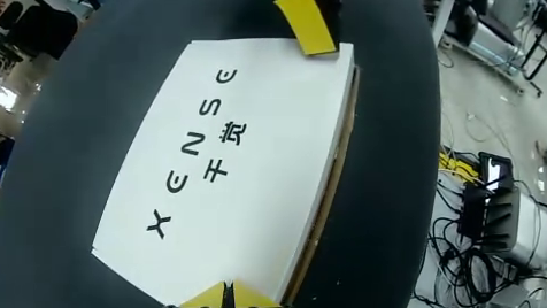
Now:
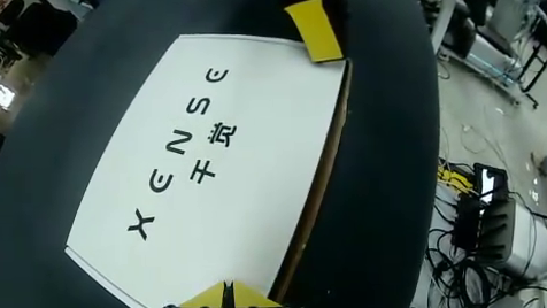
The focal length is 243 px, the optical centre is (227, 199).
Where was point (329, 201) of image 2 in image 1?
[337, 200]
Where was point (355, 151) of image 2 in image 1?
[362, 152]
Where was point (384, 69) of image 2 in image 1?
[389, 69]
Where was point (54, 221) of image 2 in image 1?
[75, 223]
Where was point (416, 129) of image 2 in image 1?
[419, 129]
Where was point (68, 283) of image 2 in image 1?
[93, 282]
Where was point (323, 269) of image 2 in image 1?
[333, 263]
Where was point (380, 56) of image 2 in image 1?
[385, 55]
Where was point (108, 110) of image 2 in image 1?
[122, 114]
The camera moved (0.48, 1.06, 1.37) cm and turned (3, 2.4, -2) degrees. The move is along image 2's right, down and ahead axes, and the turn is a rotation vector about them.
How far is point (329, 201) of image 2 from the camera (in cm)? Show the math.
In image 1: (337, 200)
Lens distortion: too large to triangulate
Depth by eye ≈ 14.8 cm
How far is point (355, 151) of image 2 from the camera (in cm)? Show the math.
In image 1: (362, 152)
Lens distortion: too large to triangulate
Depth by eye ≈ 15.1 cm
